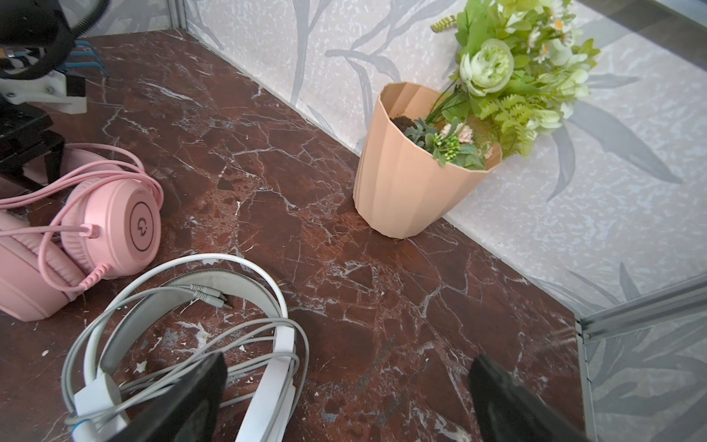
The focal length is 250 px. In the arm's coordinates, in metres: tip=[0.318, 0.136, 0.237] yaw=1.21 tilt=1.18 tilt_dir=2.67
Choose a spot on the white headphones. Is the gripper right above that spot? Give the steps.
White headphones: at (97, 407)
Spot straight below the gripper: (291, 408)
Error right in the picture ≈ -0.139 m
Error up in the picture ≈ -0.001 m
Picture right, in the arm's axes = (cos(yaw), sin(yaw)) = (cos(1.21), sin(1.21)) = (0.353, 0.936)
Picture up, in the arm's axes = (-sin(yaw), cos(yaw)) = (-0.936, 0.353)
Move = error right × picture right + error up × picture up = -0.139 × (0.353, 0.936) + (-0.001) × (-0.936, 0.353) = (-0.048, -0.130) m
Goal = tip + move = (0.318, 0.136) + (-0.048, -0.130) = (0.270, 0.006) m
Length of the move = √((-0.048)² + (-0.130)²) = 0.139 m
Lined up (within 0.02 m)? 0.139 ≥ 0.02, so no
